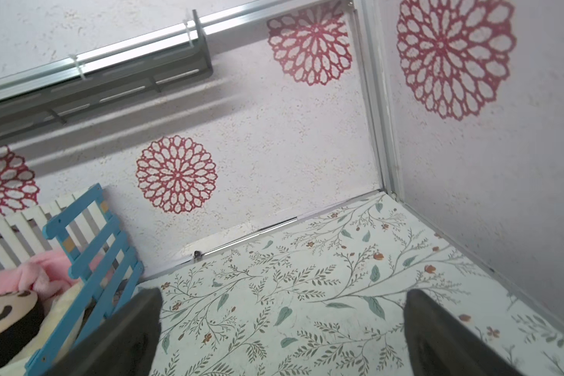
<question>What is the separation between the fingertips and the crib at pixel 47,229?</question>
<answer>About 44.2 cm.</answer>
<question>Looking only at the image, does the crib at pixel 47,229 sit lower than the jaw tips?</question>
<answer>No.</answer>
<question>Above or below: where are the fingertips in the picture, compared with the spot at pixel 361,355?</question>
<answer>Above.</answer>
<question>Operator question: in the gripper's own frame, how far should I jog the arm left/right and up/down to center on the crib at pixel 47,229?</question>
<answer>34.1 cm to the left, 16.5 cm down.</answer>
